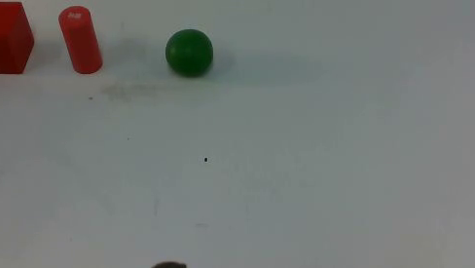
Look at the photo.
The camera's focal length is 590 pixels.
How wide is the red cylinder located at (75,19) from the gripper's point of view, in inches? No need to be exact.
roughly 1 inch
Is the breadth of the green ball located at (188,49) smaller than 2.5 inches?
yes
